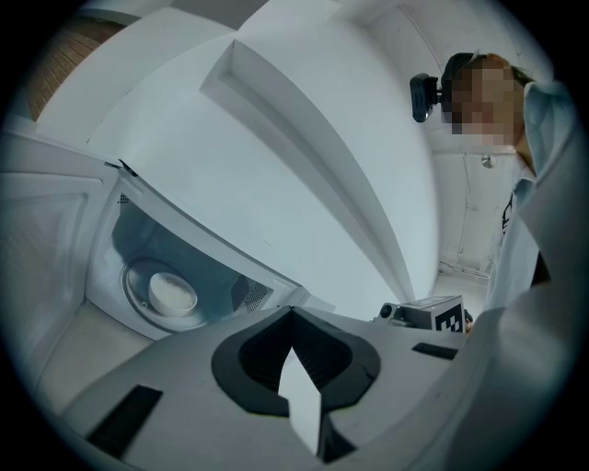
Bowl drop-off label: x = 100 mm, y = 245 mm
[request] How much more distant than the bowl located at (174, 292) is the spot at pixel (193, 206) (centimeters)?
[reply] 16.4 centimeters.
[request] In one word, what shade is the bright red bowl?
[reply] White
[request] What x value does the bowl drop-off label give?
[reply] The label gives an x value of 100 mm.
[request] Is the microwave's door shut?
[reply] No, it's open.
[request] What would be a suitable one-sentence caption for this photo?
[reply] A fisheye view over a gripper shows a white bowl inside an open microwave, with a person at the right.
